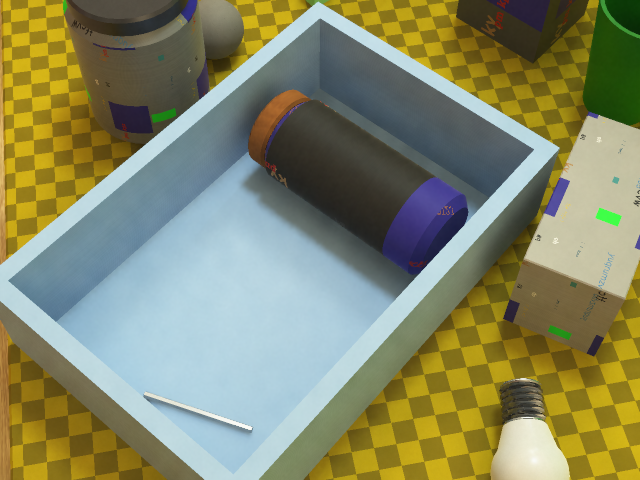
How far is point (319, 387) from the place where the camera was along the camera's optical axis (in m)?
0.527

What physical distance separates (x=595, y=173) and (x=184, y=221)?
0.273 meters

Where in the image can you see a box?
[584,241]

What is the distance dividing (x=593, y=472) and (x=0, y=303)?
36.0cm

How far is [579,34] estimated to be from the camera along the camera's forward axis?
0.774 m

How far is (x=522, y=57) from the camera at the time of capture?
2.493ft

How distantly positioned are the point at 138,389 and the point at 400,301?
6.87 inches

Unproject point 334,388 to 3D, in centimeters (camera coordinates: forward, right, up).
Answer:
(52.7, 0.8, -8.0)

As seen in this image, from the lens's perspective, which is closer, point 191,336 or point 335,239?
point 191,336

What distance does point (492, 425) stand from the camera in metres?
0.595

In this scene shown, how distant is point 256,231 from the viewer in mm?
667

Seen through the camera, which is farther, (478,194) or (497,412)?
(478,194)

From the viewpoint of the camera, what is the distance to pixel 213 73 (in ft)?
2.458

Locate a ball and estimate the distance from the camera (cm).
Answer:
(220,28), 72.2 cm

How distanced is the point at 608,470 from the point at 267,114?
309 mm

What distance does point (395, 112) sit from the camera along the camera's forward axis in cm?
69.2

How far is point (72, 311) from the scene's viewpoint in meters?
0.633

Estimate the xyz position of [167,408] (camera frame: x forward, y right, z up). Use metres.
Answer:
(0.597, -0.093, -0.103)

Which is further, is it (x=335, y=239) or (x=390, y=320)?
(x=335, y=239)
